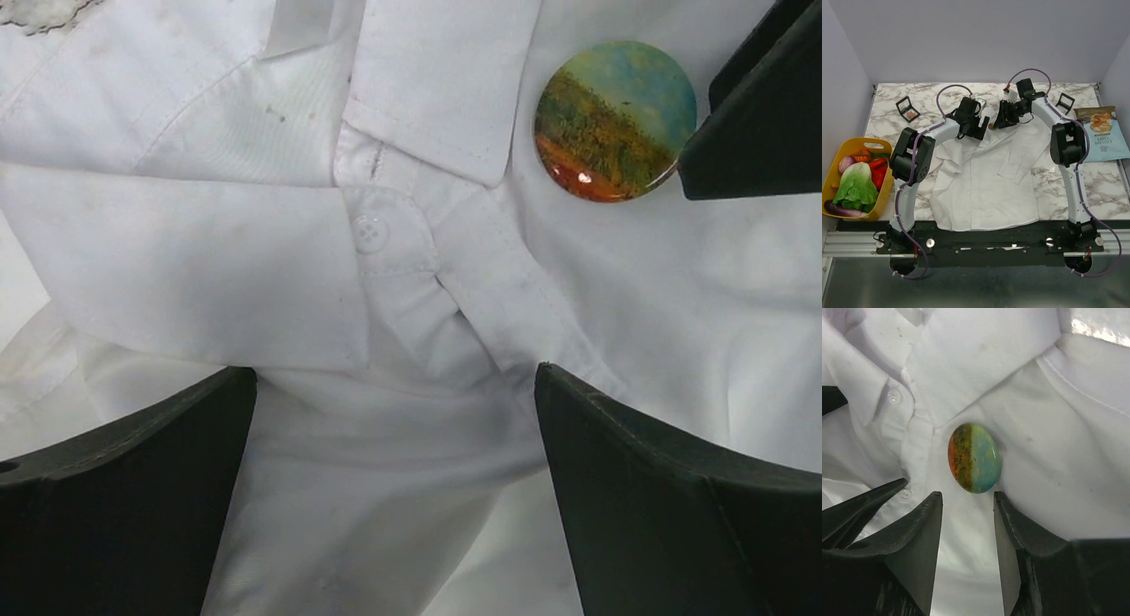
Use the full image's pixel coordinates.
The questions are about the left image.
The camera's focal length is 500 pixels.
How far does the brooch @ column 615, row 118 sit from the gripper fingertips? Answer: 0.097 meters
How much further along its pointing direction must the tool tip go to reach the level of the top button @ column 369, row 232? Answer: 0.034 meters
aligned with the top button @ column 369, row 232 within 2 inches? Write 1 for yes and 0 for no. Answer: 1
